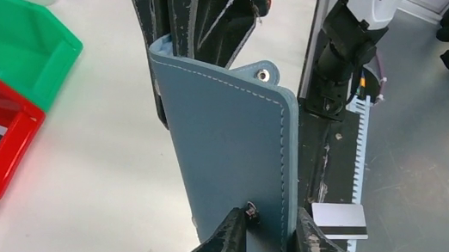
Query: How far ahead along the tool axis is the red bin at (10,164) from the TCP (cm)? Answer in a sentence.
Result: The along-axis distance from the fingertips to the red bin at (10,164) works out to 19.5 cm.
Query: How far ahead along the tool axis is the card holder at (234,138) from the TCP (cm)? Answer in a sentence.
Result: The along-axis distance from the fingertips to the card holder at (234,138) works out to 1.0 cm.
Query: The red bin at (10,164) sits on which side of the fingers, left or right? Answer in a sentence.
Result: The red bin at (10,164) is positioned to the gripper's left.
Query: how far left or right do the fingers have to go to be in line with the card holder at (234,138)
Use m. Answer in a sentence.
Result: In the left-right direction, the card holder at (234,138) is displaced from the claw by 0.012 m to the left.
